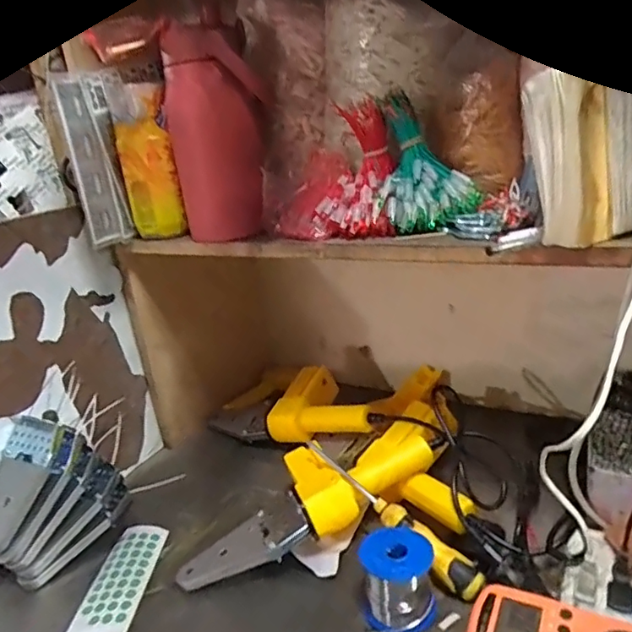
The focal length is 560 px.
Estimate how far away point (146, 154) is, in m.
0.610
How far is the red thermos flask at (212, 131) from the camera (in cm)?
57.8
